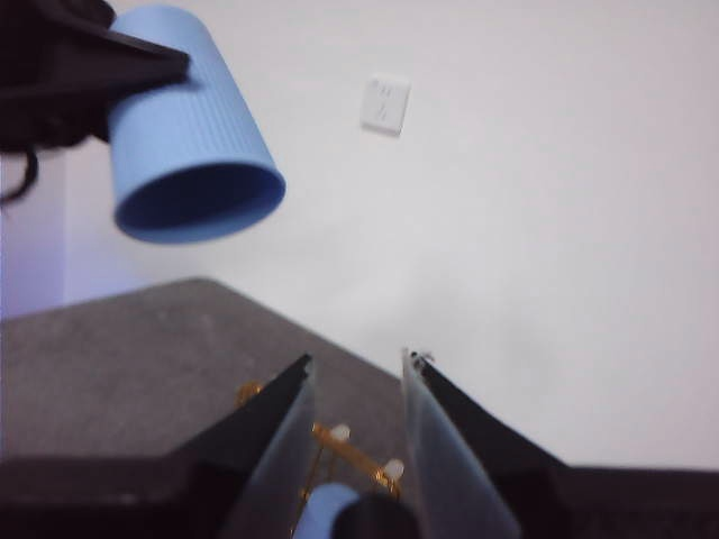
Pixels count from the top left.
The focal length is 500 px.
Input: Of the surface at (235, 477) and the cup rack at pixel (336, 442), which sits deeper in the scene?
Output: the cup rack at pixel (336, 442)
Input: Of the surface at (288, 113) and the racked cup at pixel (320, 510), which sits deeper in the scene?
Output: the surface at (288, 113)
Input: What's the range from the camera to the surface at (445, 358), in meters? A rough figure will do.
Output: 0.95 meters
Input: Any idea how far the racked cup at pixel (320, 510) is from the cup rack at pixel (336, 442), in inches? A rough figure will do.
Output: 3 inches
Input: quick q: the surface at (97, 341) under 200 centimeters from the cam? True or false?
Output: true
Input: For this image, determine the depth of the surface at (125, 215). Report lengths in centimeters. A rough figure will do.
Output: 23 centimeters
